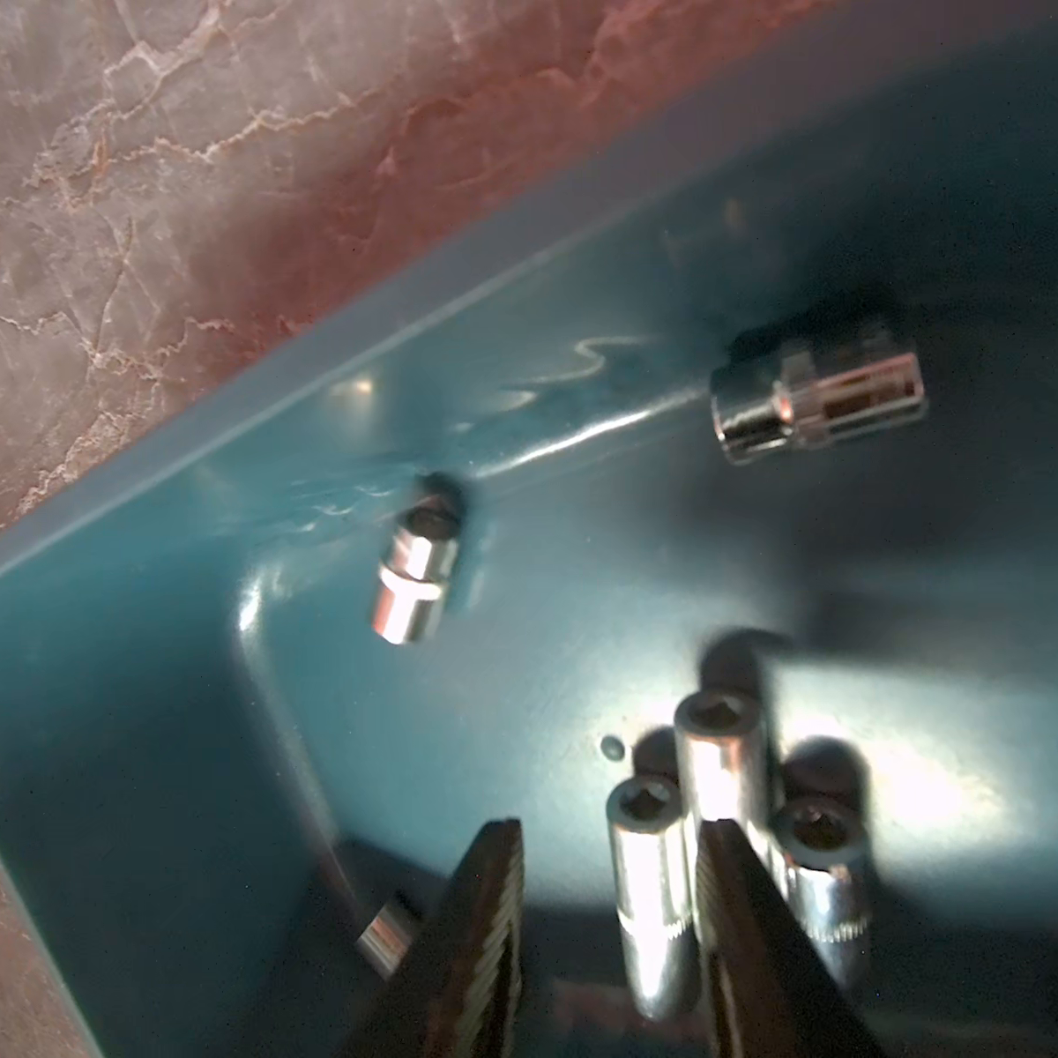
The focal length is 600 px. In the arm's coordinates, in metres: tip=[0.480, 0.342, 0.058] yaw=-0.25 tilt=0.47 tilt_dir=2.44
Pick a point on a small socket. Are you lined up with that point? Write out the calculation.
Small socket: pixel (643, 809)
Where the gripper would land: (674, 727)
Error right in the image: about -0.003 m
Error up in the image: about -0.013 m
Image right, in the arm's axes = (cos(yaw), sin(yaw)) = (cos(-0.25), sin(-0.25)) = (0.969, -0.247)
Image up, in the arm's axes = (-sin(yaw), cos(yaw)) = (0.247, 0.969)
Move = error right * image right + error up * image up = -0.003 * (0.969, -0.247) + (-0.013) * (0.247, 0.969) = (-0.006, -0.012) m
Target = tip + move = (0.480, 0.342) + (-0.006, -0.012) = (0.474, 0.330) m
Length of the move = sqrt((-0.006)^2 + (-0.012)^2) = 0.013 m
Lined up (within 0.02 m)? 0.013 < 0.02, so yes
